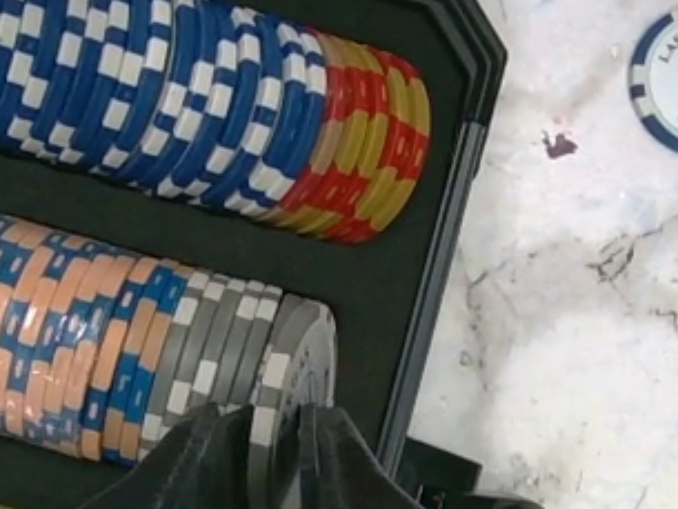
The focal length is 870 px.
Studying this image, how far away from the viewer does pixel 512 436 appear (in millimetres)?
223

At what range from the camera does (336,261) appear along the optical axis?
0.169 meters

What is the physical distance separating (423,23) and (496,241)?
69 millimetres

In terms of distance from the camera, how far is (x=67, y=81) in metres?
0.156

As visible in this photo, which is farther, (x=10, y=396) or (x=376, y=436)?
(x=376, y=436)

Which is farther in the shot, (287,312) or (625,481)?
(625,481)

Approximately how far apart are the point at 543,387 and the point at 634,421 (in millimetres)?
26

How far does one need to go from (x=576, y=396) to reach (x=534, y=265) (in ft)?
0.117

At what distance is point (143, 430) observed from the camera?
0.149m

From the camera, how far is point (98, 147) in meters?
0.162

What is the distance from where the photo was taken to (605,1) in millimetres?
235

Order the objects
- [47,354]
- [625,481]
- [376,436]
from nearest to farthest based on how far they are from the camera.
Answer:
[47,354] < [376,436] < [625,481]

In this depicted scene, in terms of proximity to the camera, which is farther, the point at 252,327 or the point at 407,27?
the point at 407,27

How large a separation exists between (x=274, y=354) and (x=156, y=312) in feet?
0.072

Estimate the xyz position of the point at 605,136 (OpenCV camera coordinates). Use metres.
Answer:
(0.069, -0.030, 0.232)

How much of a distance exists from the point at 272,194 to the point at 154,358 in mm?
39

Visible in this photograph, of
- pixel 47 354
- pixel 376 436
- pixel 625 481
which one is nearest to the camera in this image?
pixel 47 354

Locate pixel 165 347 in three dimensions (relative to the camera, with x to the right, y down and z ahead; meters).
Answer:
(-0.030, 0.016, 0.149)

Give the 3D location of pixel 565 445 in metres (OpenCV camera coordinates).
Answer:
(0.058, 0.049, 0.224)

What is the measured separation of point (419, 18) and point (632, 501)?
134 mm

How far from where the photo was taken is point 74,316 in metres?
0.147

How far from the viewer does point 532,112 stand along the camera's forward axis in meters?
0.231

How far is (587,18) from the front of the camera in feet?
0.769
